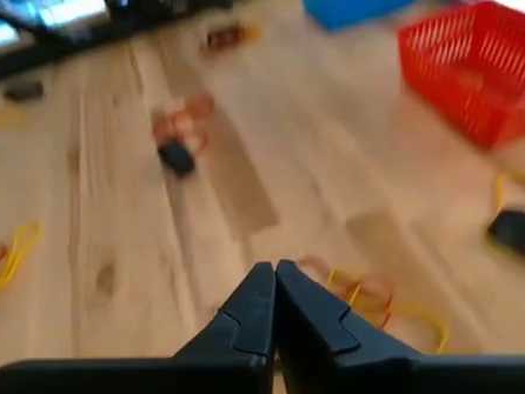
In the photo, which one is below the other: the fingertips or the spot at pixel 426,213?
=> The fingertips
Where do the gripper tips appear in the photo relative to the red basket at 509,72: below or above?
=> Below
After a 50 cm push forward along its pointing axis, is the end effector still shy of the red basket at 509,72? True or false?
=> False
